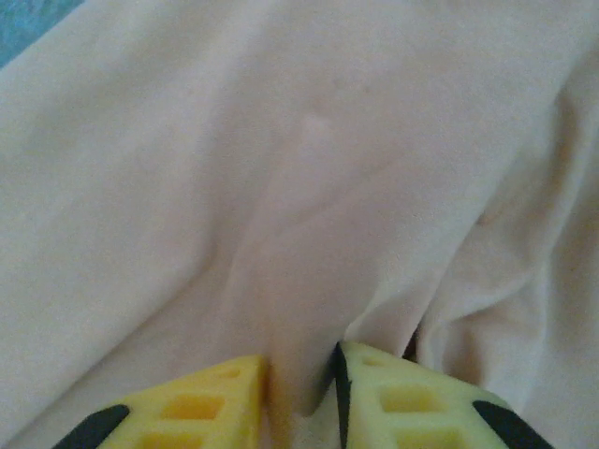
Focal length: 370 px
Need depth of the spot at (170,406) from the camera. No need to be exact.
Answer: It's 0.07 m away.
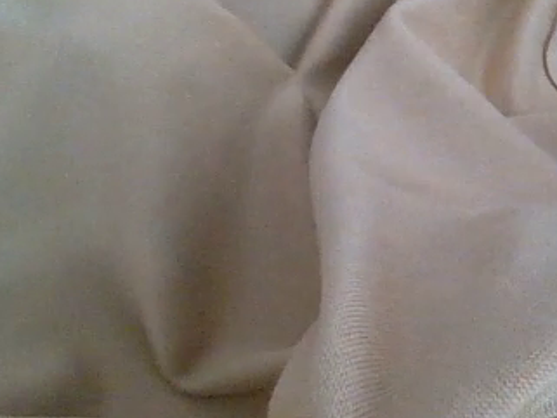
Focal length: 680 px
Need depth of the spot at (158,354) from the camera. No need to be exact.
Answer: It's 0.15 m away.
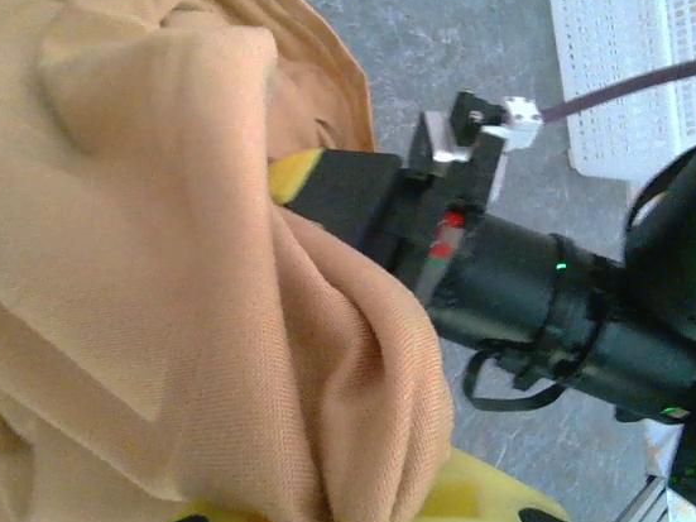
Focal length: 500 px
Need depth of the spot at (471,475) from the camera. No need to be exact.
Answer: It's 0.08 m away.
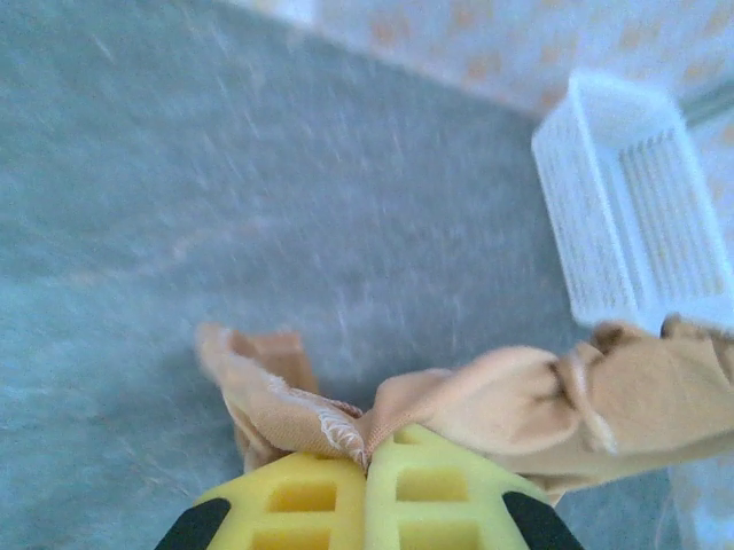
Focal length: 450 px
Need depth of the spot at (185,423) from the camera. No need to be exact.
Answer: It's 0.35 m away.
